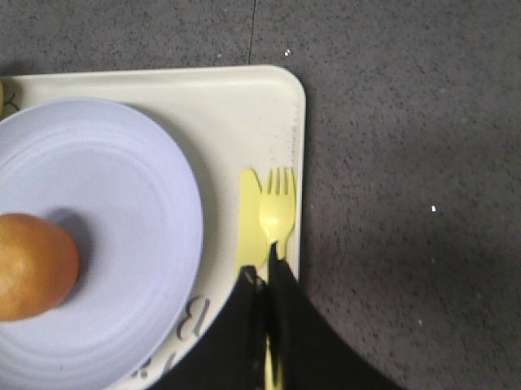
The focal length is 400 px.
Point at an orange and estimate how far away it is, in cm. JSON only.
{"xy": [32, 269], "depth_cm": 24.9}
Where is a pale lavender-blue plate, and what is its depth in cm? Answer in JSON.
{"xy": [107, 179], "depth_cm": 31.8}
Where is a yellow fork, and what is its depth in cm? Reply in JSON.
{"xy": [277, 207], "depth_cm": 28.0}
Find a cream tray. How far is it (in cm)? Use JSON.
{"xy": [245, 106], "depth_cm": 31.3}
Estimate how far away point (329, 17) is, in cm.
32.8
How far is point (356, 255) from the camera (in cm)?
27.1
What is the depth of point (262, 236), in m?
0.278
